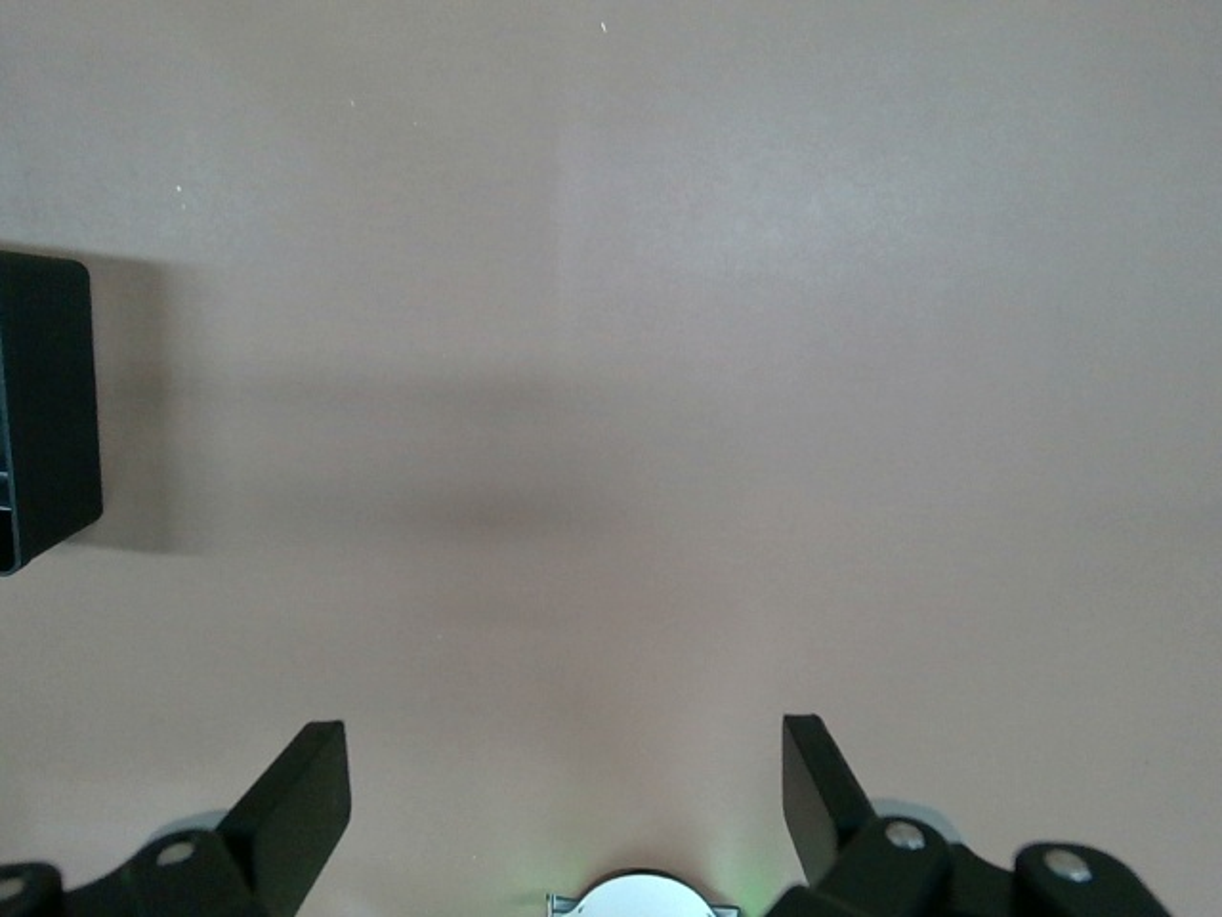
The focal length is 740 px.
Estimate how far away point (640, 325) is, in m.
0.59
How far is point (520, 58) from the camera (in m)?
0.55
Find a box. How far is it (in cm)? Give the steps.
Location: (41, 411)
Edges: (51, 256), (51, 547)
Size in pixels = 547 - 256 = 291 px
Physical size ≈ 21.9 cm
Distance = focal length * physical size / size in pixels = 740 * 21.9 / 291 = 55.7 cm
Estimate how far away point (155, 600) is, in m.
0.67
